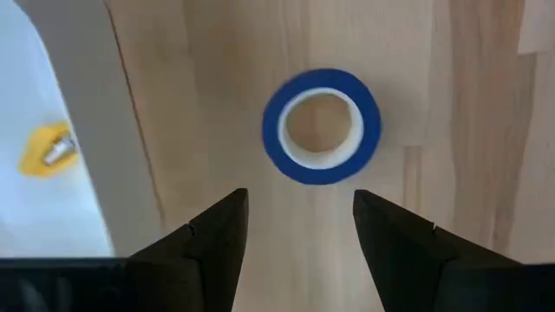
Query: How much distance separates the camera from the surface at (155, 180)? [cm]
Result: Estimated at 18.7 centimetres.
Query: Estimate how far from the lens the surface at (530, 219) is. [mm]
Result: Approximately 174 millimetres.
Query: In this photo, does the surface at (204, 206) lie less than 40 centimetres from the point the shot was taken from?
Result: Yes
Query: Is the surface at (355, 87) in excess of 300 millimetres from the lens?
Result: No
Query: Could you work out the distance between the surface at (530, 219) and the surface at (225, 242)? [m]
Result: Just about 0.200 metres.
